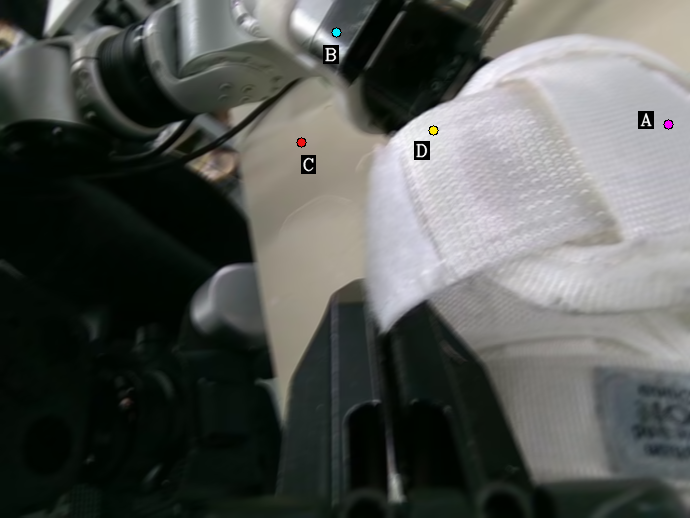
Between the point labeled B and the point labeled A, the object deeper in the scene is the point labeled B.
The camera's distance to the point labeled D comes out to 8 centimetres.
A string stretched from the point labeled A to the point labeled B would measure 10 centimetres.
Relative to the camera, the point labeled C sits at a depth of 30 centimetres.
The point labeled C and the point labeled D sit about 23 centimetres from each other.
